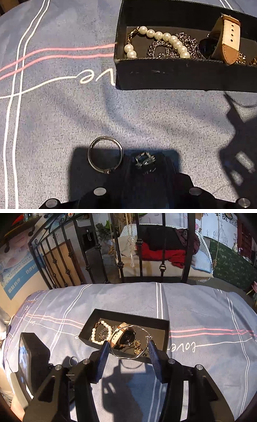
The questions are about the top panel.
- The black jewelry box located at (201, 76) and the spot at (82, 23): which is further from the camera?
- The spot at (82, 23) is the farther one.
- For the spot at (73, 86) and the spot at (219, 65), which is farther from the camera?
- The spot at (73, 86), by depth.
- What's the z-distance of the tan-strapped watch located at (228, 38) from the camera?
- Maybe 10.4 cm.
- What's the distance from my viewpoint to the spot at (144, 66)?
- Roughly 11.7 cm.
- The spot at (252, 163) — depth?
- Close to 10.6 cm.
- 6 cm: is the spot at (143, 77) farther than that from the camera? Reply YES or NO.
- YES
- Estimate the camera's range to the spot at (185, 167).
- I'd estimate 11.3 cm.
